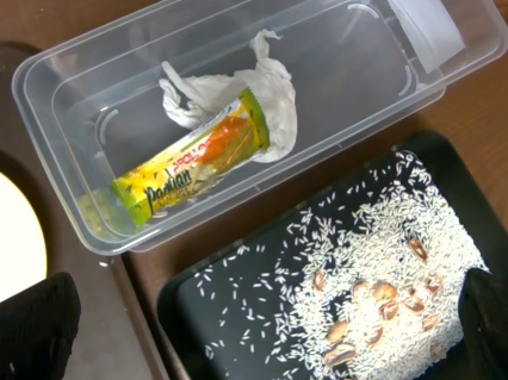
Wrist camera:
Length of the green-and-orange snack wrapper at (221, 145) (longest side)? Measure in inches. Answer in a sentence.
The physical length of the green-and-orange snack wrapper at (221, 145) comes to roughly 5.2 in.

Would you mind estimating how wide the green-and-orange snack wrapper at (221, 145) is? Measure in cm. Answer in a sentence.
The green-and-orange snack wrapper at (221, 145) has a width of 4.4 cm.

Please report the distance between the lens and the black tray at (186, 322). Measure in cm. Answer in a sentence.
Along the camera's viewing axis, the black tray at (186, 322) is 31.4 cm out.

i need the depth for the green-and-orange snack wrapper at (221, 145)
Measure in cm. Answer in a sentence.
Along the camera's viewing axis, the green-and-orange snack wrapper at (221, 145) is 30.1 cm out.

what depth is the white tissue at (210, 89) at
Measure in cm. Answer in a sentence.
The camera sees the white tissue at (210, 89) at a depth of 31.7 cm.

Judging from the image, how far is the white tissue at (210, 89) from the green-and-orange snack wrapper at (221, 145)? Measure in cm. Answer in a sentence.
Measured point to point, the white tissue at (210, 89) and the green-and-orange snack wrapper at (221, 145) are 5.1 cm apart.

